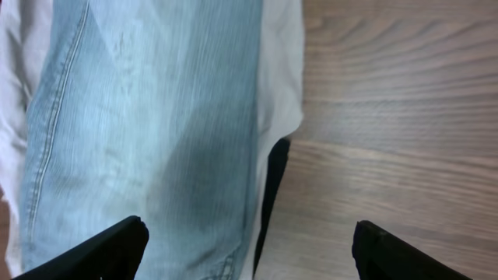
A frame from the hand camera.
What's the lateral misalignment of the denim at (142, 125) relative to the jaws, in cm? Leave out the unit. Count right as positive.
Answer:
-9.2
In the direction the gripper is pointing, how far off is the denim at (142, 125), in cm? Leave out the unit.
Answer:
13.1
